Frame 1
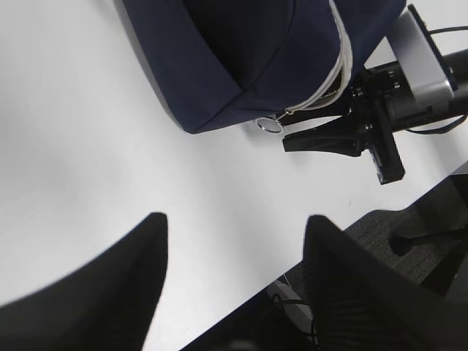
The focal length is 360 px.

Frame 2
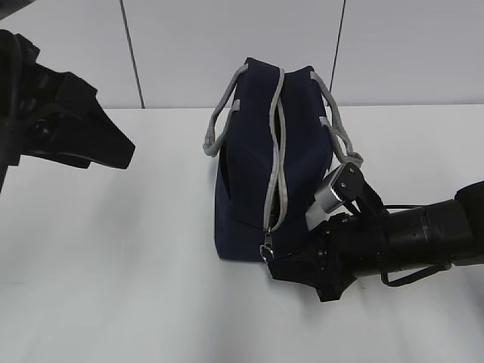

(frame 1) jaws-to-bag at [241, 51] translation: 0.1 inches to the right / 2.2 inches up / 6.0 inches forward
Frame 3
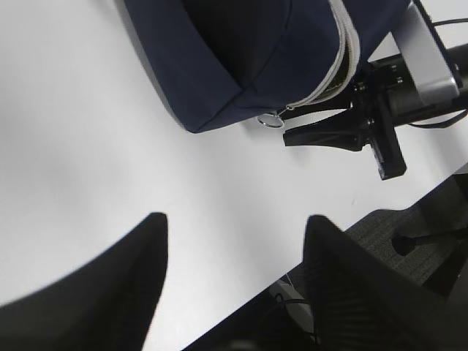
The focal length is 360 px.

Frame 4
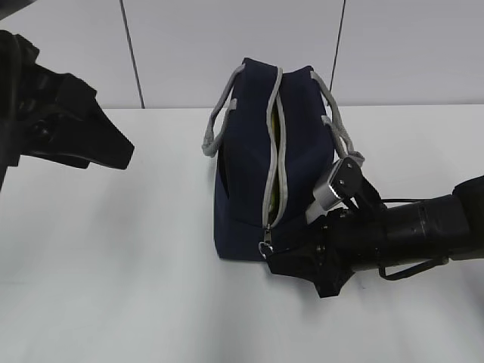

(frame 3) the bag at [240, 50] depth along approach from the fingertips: 6.1 inches
